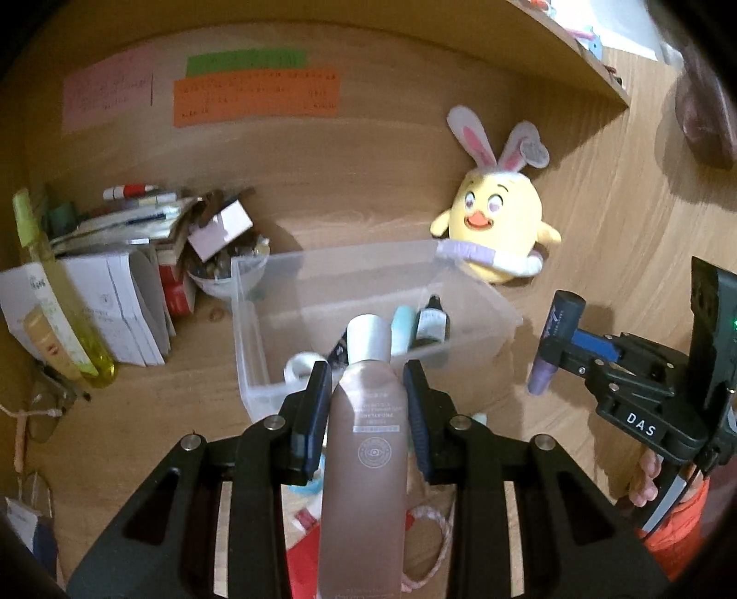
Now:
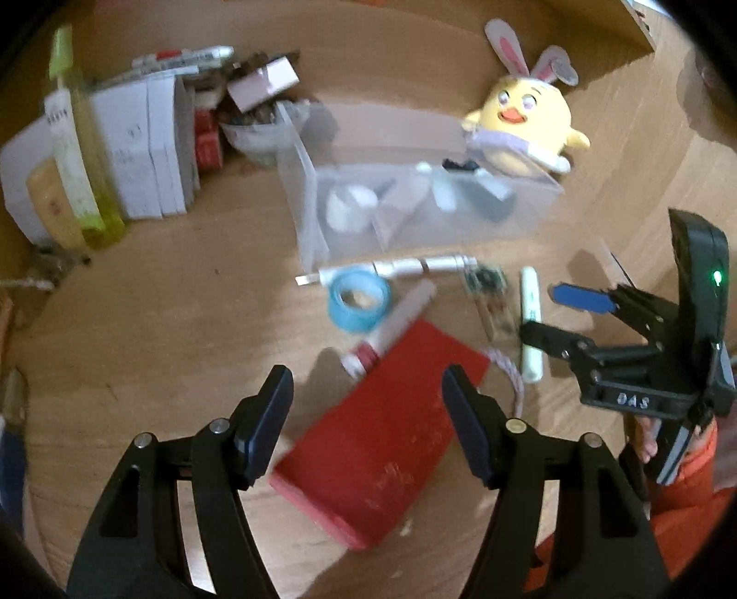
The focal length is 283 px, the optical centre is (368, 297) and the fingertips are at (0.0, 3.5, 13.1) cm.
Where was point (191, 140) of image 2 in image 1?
[161, 294]
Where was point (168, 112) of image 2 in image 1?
[130, 286]
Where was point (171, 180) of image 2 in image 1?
[146, 339]
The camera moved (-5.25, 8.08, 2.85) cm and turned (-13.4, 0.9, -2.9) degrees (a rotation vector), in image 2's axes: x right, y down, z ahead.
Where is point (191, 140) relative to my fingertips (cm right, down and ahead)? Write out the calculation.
Same point in image 1: (161, 294)
Lens distortion: too large to triangulate
Depth ≈ 19.9 cm
Right of the camera ≈ -16.7 cm
Down from the camera ≈ -14.9 cm
Offset = (right, down, depth) - fingertips = (-16.7, -14.9, 19.9) - (0.0, 3.5, 13.1) = (-16.7, -18.4, 6.8) cm
Is that point where the fingertips would close? no
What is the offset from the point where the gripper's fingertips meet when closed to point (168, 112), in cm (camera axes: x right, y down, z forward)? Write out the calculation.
Same point in image 1: (130, 286)
Lens distortion: too large to triangulate
Depth ≈ 13.8 cm
Right of the camera ≈ -15.0 cm
Down from the camera ≈ -13.9 cm
Offset = (right, down, depth) - fingertips = (-15.0, -13.9, 13.8) - (0.0, 3.5, 13.1) = (-15.0, -17.4, 0.7) cm
Is that point where the fingertips would close? no
